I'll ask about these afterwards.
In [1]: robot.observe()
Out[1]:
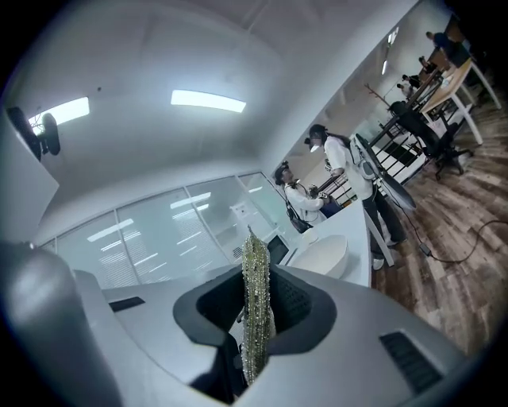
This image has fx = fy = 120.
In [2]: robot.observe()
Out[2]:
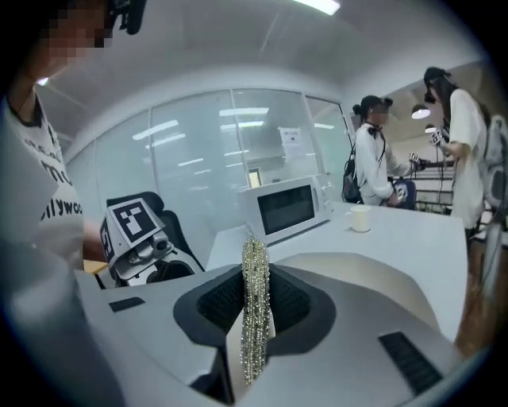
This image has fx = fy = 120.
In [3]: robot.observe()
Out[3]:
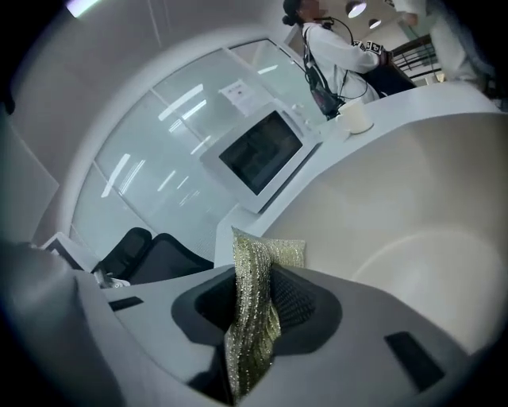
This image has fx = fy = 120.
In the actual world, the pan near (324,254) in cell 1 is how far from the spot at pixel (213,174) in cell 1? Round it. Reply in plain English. The segment joining the pan near (324,254) in cell 1 and the spot at pixel (213,174) in cell 1 has a length of 2.3 meters.
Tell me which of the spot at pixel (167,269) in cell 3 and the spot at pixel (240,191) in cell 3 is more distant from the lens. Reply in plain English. Between the spot at pixel (167,269) in cell 3 and the spot at pixel (240,191) in cell 3, the greater distance from the camera belongs to the spot at pixel (167,269) in cell 3.
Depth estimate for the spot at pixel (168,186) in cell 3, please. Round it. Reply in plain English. The camera depth at the spot at pixel (168,186) in cell 3 is 1.1 meters.
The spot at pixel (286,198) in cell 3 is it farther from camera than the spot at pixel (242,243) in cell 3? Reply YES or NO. YES.
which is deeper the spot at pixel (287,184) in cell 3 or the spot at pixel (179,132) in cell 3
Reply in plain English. Depth comparison of the spot at pixel (287,184) in cell 3 and the spot at pixel (179,132) in cell 3: the farther is the spot at pixel (179,132) in cell 3.
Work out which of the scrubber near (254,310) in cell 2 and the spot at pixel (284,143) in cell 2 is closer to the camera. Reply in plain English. Checking the scrubber near (254,310) in cell 2 against the spot at pixel (284,143) in cell 2, the one with less depth is the scrubber near (254,310) in cell 2.
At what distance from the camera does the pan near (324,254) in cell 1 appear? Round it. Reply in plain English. By my estimate, the pan near (324,254) in cell 1 is 0.5 meters from the camera.
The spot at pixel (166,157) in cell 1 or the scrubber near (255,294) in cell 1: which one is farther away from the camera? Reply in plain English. Between the spot at pixel (166,157) in cell 1 and the scrubber near (255,294) in cell 1, the one lying at greater depth is the spot at pixel (166,157) in cell 1.
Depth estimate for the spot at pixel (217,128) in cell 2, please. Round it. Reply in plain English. Measured from the camera, the spot at pixel (217,128) in cell 2 is 1.3 meters away.
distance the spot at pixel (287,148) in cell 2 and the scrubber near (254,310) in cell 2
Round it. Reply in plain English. A straight line from the spot at pixel (287,148) in cell 2 to the scrubber near (254,310) in cell 2 would be 1.7 meters long.
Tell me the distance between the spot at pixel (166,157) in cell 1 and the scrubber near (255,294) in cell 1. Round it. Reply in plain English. The distance separating the spot at pixel (166,157) in cell 1 and the scrubber near (255,294) in cell 1 is roughly 2.6 meters.
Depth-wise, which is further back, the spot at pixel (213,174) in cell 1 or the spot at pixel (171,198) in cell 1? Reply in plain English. In terms of distance to the camera, between the spot at pixel (213,174) in cell 1 and the spot at pixel (171,198) in cell 1 the larger belongs to the spot at pixel (213,174) in cell 1.
